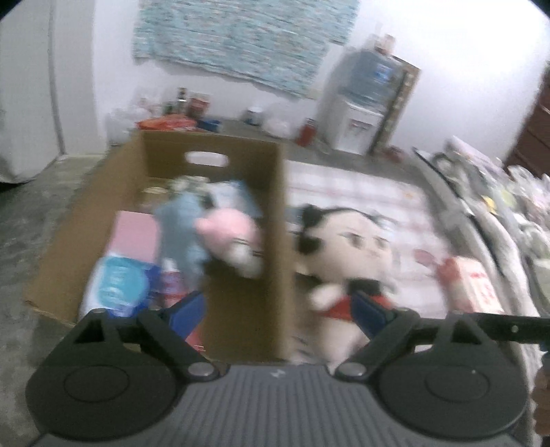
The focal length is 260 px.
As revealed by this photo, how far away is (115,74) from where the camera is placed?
1036 mm

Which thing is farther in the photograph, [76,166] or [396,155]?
[396,155]

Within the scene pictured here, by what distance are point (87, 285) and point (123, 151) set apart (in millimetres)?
236

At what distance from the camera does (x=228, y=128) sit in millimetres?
1595

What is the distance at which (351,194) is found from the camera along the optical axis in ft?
1.981

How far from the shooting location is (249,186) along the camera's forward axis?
1.686 feet

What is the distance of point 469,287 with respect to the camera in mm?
413

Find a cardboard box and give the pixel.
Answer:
[275, 246]

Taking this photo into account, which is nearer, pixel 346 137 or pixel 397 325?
pixel 397 325

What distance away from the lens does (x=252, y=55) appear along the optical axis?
1376 millimetres

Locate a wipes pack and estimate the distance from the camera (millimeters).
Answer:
(119, 284), 283 millimeters

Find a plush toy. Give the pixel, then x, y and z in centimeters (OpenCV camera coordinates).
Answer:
[233, 238], at (-5.8, 0.2, 33.9)

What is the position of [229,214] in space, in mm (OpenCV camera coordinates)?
(-67, -31, 358)

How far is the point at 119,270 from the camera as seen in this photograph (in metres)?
0.296

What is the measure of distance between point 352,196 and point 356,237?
27.6 centimetres

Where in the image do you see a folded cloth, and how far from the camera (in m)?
(136,238), 0.367 m

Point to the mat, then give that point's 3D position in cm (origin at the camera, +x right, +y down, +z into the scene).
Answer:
(396, 192), at (32.7, -12.2, 65.5)

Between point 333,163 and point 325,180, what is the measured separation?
1.043m

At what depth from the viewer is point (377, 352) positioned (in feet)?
0.227

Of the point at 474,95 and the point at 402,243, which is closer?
the point at 402,243

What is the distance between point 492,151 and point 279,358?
9.837 ft

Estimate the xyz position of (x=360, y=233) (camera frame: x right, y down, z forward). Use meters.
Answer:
(0.117, -0.005, 0.355)

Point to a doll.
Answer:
[347,254]
